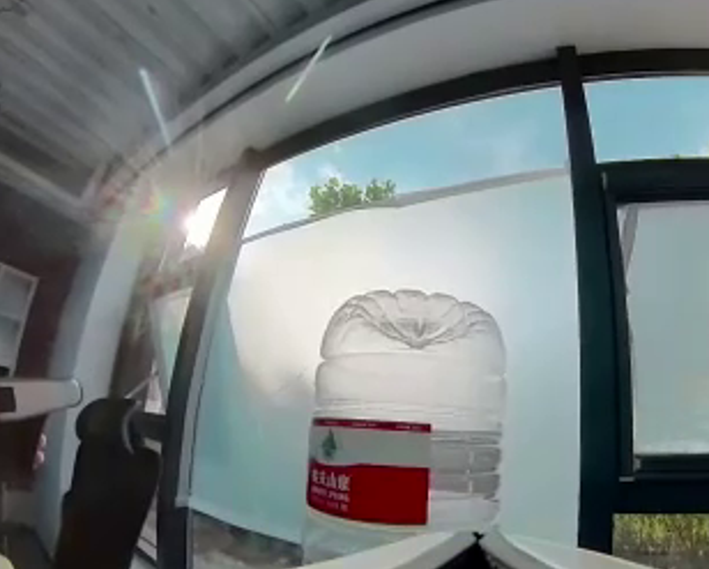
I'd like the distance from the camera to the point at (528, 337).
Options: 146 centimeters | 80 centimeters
80 centimeters
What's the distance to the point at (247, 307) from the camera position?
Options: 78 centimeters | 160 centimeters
160 centimeters
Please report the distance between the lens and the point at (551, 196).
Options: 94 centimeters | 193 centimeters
94 centimeters
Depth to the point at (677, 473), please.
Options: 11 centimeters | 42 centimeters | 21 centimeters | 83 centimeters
42 centimeters
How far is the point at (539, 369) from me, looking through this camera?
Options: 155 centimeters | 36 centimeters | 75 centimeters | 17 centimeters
75 centimeters
